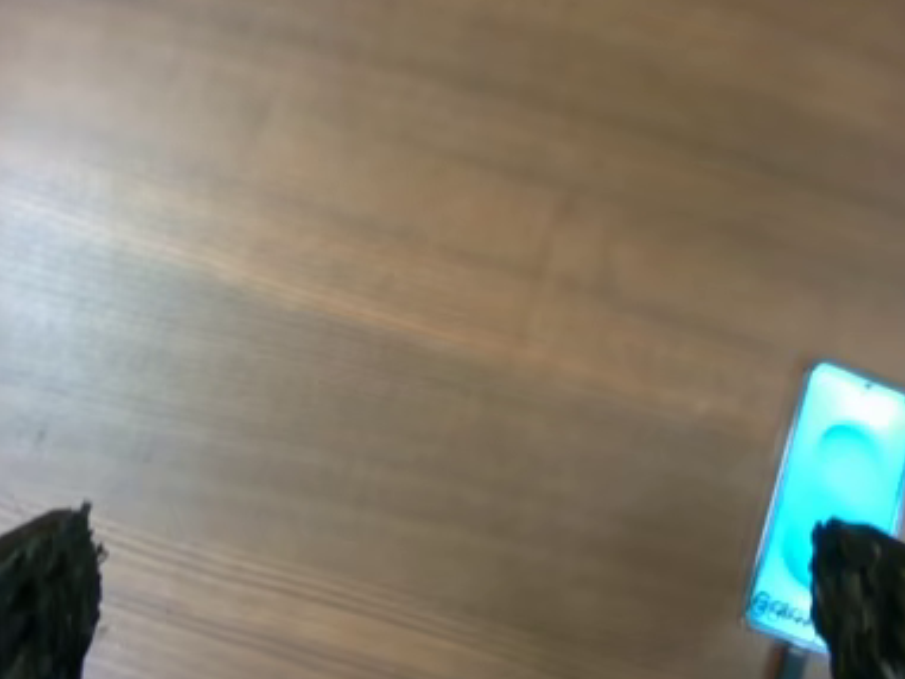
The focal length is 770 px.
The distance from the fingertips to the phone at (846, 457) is 387 mm.
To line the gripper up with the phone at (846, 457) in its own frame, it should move 205 mm right and 196 mm down.
